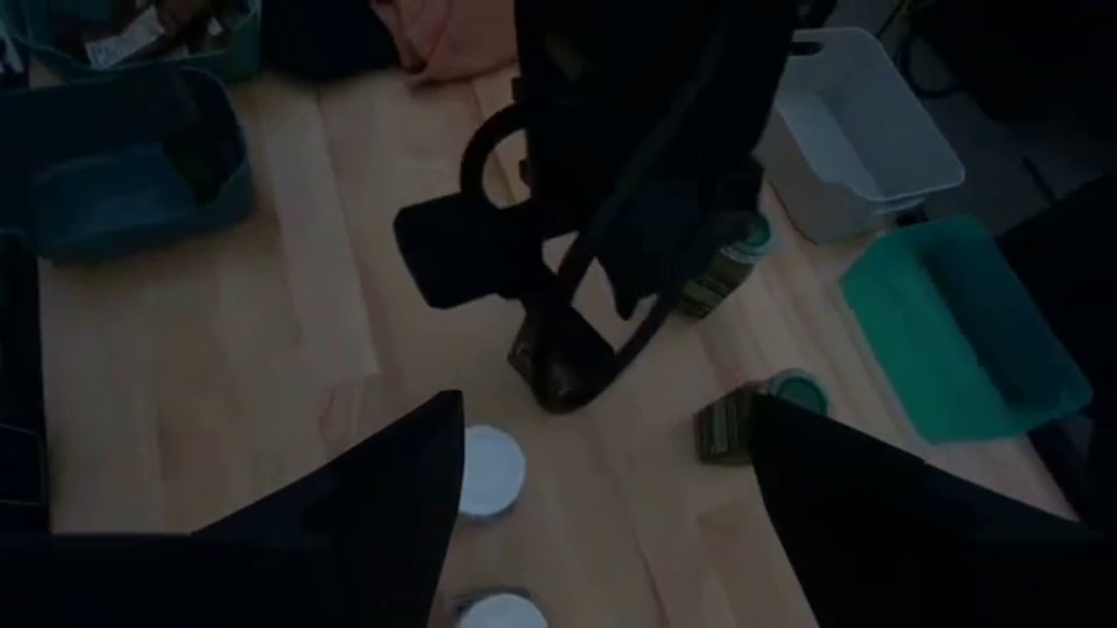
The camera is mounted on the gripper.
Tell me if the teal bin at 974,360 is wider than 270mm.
No
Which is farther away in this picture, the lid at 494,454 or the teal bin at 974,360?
teal bin
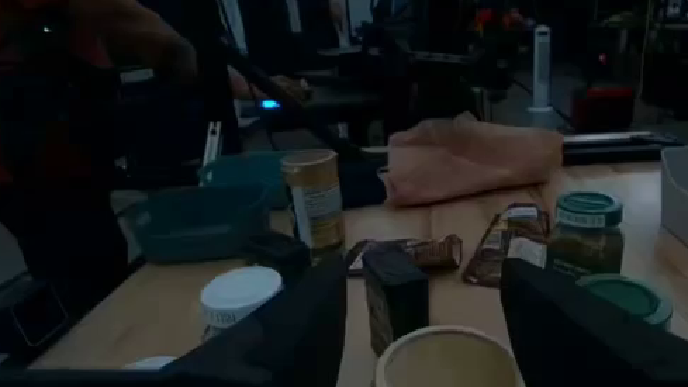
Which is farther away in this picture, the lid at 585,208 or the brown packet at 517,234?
brown packet
